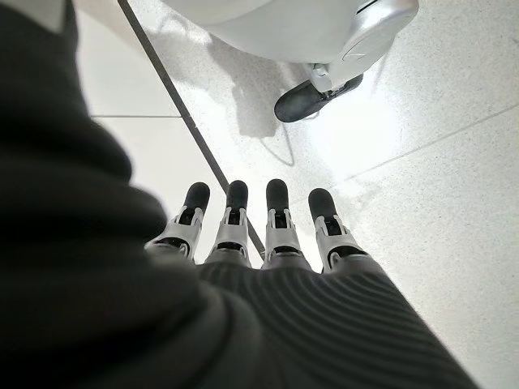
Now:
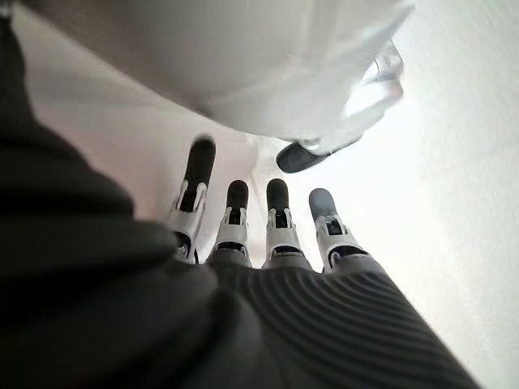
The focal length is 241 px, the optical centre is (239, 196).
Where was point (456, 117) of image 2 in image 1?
[377, 118]
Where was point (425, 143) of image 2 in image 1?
[350, 143]
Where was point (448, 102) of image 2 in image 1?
[370, 104]
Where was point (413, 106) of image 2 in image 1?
[338, 108]
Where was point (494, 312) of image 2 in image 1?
[427, 307]
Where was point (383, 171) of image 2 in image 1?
[313, 169]
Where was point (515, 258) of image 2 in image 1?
[444, 255]
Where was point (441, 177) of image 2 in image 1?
[366, 175]
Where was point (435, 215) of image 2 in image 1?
[362, 211]
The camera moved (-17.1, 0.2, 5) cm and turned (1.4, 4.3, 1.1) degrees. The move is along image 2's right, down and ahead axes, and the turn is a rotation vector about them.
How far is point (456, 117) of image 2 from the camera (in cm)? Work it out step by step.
Same point in image 1: (377, 118)
Lens distortion: small
Corrected for the turn = (377, 118) rotated by (-1.4, -4.3, -1.1) degrees = (352, 125)
Disparity in x = 352 - 456 = -104 px
Pixels from centre = 352 - 239 = 113 px
Depth = (focal length * move right - pixels from centre * move ahead) / disparity = (241 * (-17.1) - 113 * 5) / (-104) = (-4121.1 - 565) / (-104) = -4686.1 / (-104) = 45.1 cm
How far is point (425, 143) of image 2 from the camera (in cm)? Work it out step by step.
Same point in image 1: (350, 143)
Lens distortion: small
Corrected for the turn = (350, 143) rotated by (-1.4, -4.3, -1.1) degrees = (327, 149)
Disparity in x = 327 - 425 = -98 px
Pixels from centre = 327 - 239 = 88 px
Depth = (focal length * move right - pixels from centre * move ahead) / disparity = (241 * (-17.1) - 88 * 5) / (-98) = (-4121.1 - 440) / (-98) = -4561.1 / (-98) = 46.5 cm
